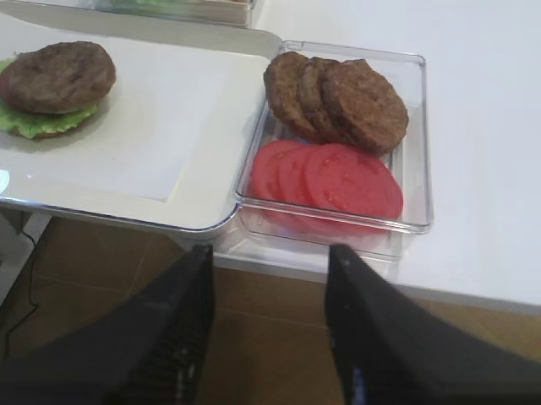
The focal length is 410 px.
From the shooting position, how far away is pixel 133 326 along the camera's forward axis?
0.073 metres

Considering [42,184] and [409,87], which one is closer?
[42,184]

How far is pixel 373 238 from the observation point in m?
0.311

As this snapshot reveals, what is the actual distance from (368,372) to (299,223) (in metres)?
0.215

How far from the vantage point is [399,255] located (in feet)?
1.006

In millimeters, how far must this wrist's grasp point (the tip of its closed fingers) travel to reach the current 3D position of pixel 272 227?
187

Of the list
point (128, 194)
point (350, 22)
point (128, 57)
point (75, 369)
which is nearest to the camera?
point (75, 369)

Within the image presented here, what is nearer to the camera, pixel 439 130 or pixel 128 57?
pixel 439 130

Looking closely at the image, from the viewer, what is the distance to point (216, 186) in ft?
1.108

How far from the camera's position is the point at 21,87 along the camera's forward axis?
352 mm

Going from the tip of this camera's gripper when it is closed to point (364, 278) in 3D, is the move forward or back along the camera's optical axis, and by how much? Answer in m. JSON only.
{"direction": "back", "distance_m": 0.027}

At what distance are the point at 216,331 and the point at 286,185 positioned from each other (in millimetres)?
907

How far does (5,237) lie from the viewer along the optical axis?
113.8cm

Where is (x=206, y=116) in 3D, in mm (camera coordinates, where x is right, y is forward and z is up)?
(-63, 391, 70)

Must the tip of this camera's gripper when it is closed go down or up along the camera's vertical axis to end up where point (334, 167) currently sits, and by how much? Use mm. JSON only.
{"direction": "up", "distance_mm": 42}

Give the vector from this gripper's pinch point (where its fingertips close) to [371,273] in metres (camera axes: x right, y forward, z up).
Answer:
(0.024, -0.023, 0.005)

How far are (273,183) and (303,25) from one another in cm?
27.1

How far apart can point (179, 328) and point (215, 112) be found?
1.084ft

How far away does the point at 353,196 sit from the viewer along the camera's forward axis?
31.1 centimetres

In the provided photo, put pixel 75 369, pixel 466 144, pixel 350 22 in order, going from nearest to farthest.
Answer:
pixel 75 369, pixel 466 144, pixel 350 22

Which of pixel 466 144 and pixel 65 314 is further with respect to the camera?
pixel 65 314

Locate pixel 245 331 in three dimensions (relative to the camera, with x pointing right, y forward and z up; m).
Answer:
(-0.074, 1.112, -0.381)

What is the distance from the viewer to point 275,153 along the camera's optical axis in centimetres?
32.1

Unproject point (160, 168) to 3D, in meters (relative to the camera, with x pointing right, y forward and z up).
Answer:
(-0.095, 0.350, 0.018)

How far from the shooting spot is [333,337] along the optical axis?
4.41 inches

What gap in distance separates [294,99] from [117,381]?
30.1 cm

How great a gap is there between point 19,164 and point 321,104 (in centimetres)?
25.6
